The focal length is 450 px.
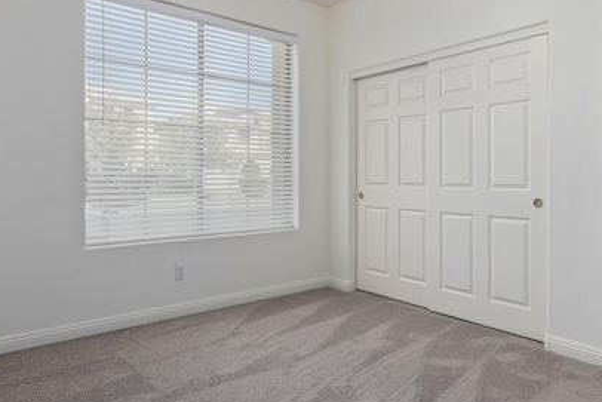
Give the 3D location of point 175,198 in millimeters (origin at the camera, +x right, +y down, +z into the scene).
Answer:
(-983, -32, 3589)

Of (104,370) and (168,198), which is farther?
(168,198)

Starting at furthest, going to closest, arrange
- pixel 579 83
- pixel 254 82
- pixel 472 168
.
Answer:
pixel 254 82 > pixel 472 168 > pixel 579 83

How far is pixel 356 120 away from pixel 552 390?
9.05ft

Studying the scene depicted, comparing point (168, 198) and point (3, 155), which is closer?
point (3, 155)

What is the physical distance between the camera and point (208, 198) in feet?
12.4

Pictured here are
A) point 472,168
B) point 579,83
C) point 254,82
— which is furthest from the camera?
point 254,82

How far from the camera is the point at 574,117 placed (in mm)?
2703

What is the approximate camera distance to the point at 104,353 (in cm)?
292

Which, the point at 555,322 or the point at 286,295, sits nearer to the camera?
the point at 555,322

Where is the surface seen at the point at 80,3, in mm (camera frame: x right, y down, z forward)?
(-1515, -1365, 3069)

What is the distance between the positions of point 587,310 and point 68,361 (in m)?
3.13

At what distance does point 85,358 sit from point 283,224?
199cm

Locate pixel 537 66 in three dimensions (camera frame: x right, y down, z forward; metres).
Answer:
(1.59, -0.91, 2.91)

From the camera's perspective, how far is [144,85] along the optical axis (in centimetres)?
339

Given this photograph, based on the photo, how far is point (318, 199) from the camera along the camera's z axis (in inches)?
176

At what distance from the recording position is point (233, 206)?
12.9ft

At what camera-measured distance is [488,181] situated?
3.24m

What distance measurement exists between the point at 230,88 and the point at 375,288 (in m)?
2.24

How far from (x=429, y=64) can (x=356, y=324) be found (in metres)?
2.13

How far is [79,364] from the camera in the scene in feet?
9.08

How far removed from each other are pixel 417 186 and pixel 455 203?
0.44 metres

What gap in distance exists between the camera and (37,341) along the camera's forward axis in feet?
9.93
